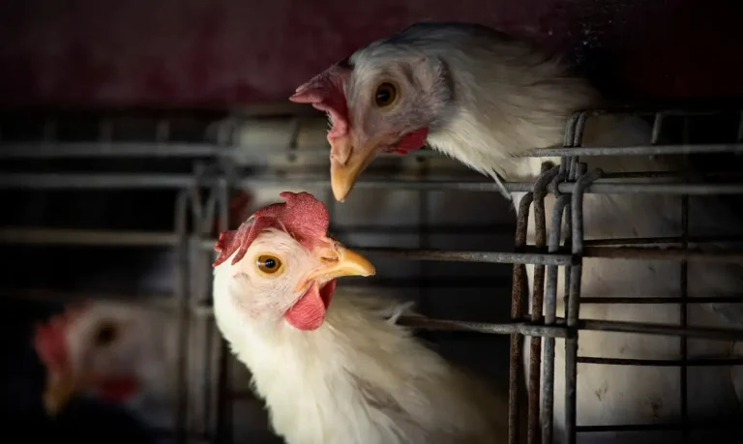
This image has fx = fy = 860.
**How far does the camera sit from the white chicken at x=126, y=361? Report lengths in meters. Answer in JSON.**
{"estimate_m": 0.523}

